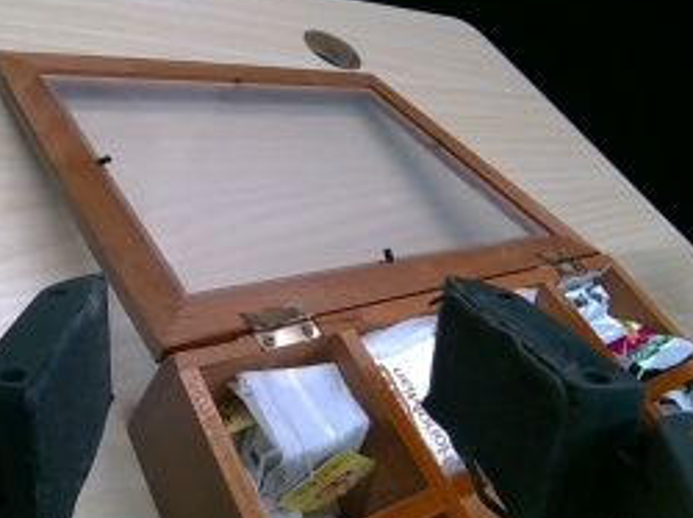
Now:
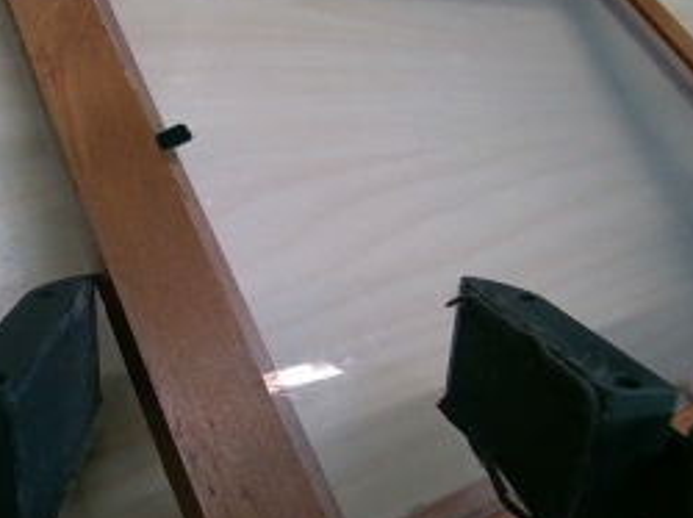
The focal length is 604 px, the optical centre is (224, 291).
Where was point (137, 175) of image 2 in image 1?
[88, 173]
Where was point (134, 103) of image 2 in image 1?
[84, 149]
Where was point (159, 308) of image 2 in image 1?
[99, 215]
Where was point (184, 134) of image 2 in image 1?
[108, 158]
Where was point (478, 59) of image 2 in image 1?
[299, 143]
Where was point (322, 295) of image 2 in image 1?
[200, 252]
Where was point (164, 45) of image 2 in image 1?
[104, 141]
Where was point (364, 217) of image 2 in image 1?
[225, 219]
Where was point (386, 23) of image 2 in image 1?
[237, 127]
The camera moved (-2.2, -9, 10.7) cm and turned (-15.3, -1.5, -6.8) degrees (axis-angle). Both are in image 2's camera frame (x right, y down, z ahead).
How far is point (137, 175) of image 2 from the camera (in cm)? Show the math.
In image 1: (88, 173)
Lens distortion: small
With the camera's turn undone = (88, 173) rotated by (15.3, 1.5, 6.8) degrees = (118, -23)
Shift in y = -23 - 175 = -198 px
Pixels from centre = -23 - 291 = -314 px
Depth = (focal length × move down - pixels from centre × move ahead) / shift = (604 × (-9) - (-314) × 10.7) / (-198) = (-5436 - (-3359.8)) / (-198) = -2076.2 / (-198) = 10.5 cm
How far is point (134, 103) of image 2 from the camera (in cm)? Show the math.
In image 1: (84, 149)
Lens distortion: small
With the camera's turn undone = (84, 149) rotated by (15.3, 1.5, 6.8) degrees = (116, -53)
Shift in y = -53 - 103 = -156 px
Pixels from centre = -53 - 291 = -344 px
Depth = (focal length × move down - pixels from centre × move ahead) / shift = (604 × (-9) - (-344) × 10.7) / (-156) = (-5436 - (-3680.8)) / (-156) = -1755.2 / (-156) = 11.3 cm
